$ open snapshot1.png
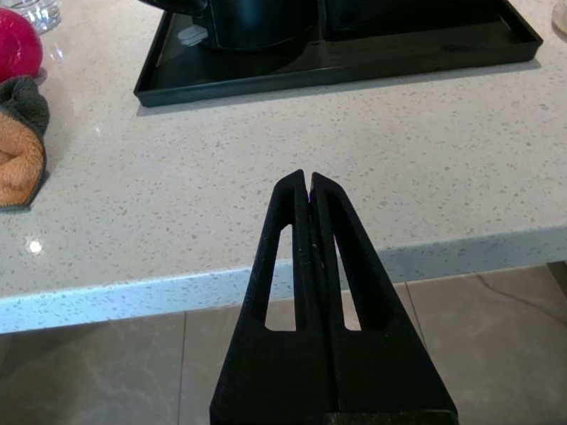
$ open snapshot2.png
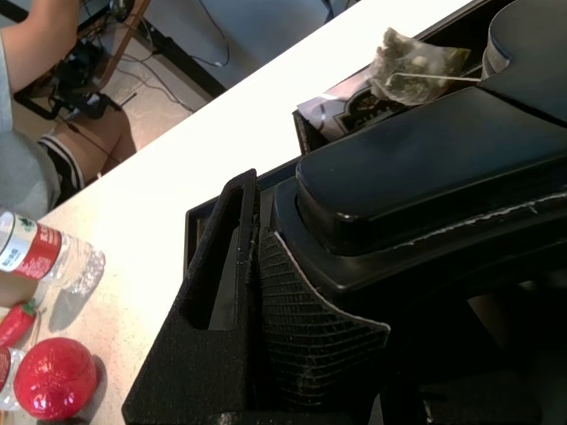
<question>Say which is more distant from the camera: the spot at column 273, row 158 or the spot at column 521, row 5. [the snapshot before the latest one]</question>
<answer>The spot at column 521, row 5 is the farther one.</answer>
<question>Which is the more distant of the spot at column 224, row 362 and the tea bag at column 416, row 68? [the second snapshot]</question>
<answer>It's the tea bag at column 416, row 68.</answer>
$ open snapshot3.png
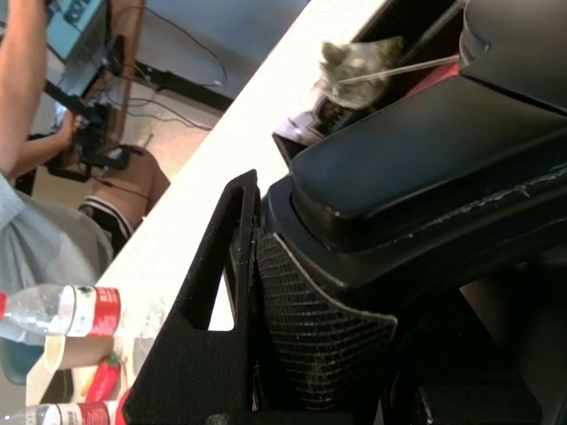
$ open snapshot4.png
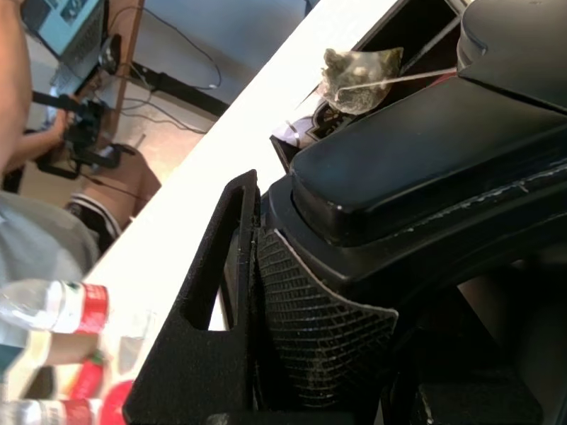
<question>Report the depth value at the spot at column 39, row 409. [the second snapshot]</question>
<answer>Maybe 44 centimetres.</answer>
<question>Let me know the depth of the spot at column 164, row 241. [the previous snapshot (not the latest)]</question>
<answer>Close to 66 centimetres.</answer>
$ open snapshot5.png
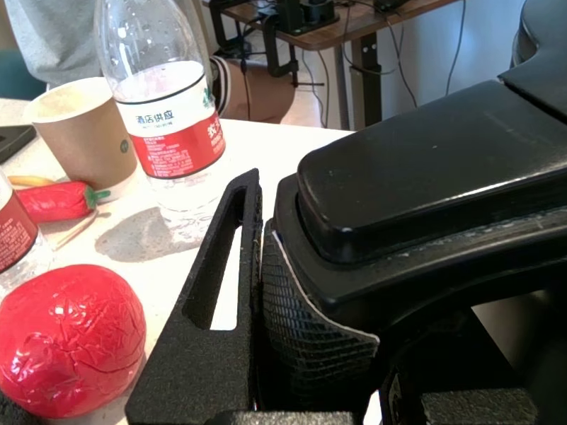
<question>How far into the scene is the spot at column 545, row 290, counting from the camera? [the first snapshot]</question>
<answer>Roughly 122 centimetres from the viewpoint.</answer>
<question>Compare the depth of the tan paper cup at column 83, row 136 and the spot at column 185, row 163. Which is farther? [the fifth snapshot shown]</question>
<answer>The tan paper cup at column 83, row 136, by depth.</answer>
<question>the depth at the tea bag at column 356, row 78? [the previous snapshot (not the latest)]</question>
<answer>About 30 centimetres.</answer>
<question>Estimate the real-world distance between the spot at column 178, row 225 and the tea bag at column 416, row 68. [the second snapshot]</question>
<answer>That's roughly 34 centimetres.</answer>
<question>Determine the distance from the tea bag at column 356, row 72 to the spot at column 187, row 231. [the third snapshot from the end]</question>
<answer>39 centimetres</answer>
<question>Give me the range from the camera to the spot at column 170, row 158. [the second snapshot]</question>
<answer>59 centimetres, roughly.</answer>
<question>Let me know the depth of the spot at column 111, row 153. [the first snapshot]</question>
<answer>I'd estimate 39 centimetres.</answer>
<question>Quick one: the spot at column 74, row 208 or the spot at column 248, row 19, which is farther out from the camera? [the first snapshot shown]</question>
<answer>The spot at column 248, row 19 is more distant.</answer>
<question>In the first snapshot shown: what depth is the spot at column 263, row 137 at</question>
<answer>Estimated at 38 centimetres.</answer>
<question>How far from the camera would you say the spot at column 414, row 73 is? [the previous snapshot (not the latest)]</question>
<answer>Close to 28 centimetres.</answer>
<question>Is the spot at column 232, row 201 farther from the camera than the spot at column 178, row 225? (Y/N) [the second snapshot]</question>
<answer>N.</answer>
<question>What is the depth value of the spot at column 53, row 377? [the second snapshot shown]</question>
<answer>Close to 44 centimetres.</answer>
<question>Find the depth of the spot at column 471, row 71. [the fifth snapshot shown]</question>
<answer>Around 149 centimetres.</answer>
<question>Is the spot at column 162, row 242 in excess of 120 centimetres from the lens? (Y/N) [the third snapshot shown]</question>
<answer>N.</answer>
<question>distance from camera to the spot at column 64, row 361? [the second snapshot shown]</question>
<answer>About 45 centimetres.</answer>
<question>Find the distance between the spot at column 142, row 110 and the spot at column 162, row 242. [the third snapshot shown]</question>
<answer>Roughly 82 centimetres in a straight line.</answer>
